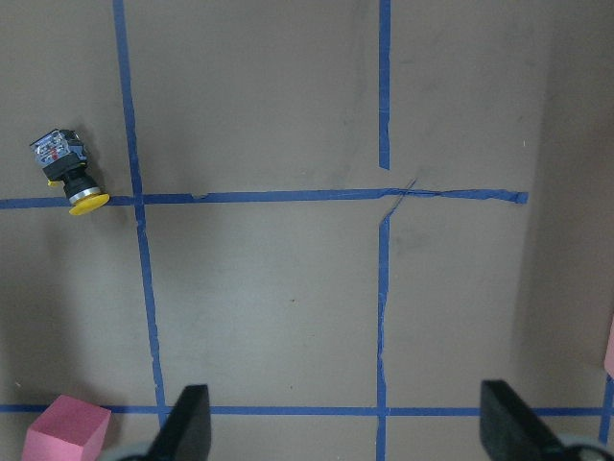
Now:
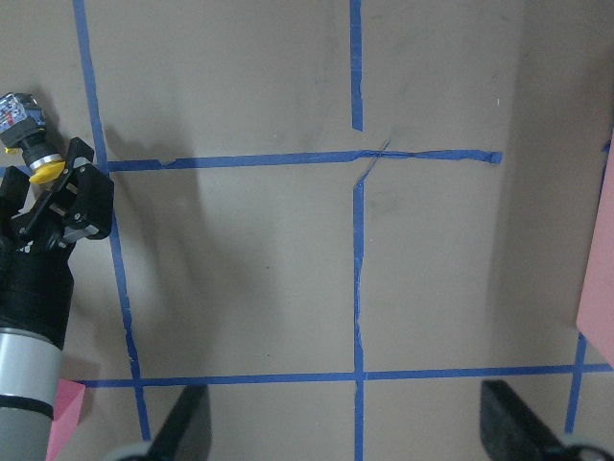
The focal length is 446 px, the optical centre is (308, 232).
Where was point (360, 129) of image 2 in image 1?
[386, 167]
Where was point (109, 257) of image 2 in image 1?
[140, 287]
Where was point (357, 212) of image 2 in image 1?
[382, 248]
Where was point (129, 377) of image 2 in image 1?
[154, 404]
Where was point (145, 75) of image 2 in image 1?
[182, 114]
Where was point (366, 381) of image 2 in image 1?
[388, 417]
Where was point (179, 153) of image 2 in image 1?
[212, 187]
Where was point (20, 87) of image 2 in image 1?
[65, 124]
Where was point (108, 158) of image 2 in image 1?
[144, 192]
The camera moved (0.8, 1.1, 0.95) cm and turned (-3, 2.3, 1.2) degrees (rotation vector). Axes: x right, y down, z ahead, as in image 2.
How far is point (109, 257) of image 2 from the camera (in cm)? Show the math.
Match in image 1: (140, 287)
Lens distortion: small
With the camera's turn undone = (140, 287) rotated by (3, -2.3, -1.2) degrees = (121, 268)
Parallax in x = 121 - 109 = 12 px
Pixels from centre = 121 - 308 = -187 px
Depth = (focal length * move right - pixels from centre * move ahead) / parallax = (446 * 0.8 - (-187) * 0.95) / 12 = (356.8 - (-177.65)) / 12 = 534.45 / 12 = 44.5 cm
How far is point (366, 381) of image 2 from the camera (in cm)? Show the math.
Match in image 1: (388, 417)
Lens distortion: small
With the camera's turn undone = (388, 417) rotated by (3, -2.3, -1.2) degrees = (372, 388)
Parallax in y = 388 - 381 = 7 px, too small to triangulate
Depth ≈ 48.4 cm
